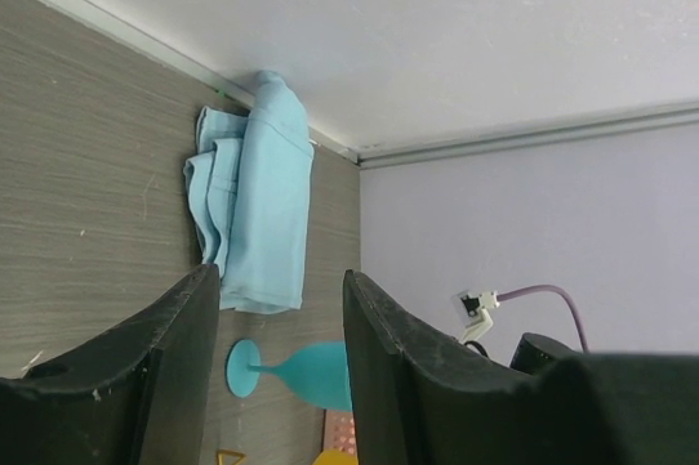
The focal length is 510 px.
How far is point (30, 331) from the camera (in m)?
0.438
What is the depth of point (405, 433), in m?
0.071
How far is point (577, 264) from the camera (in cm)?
86.3
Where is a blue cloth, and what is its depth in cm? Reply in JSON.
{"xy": [248, 178], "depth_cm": 64.0}
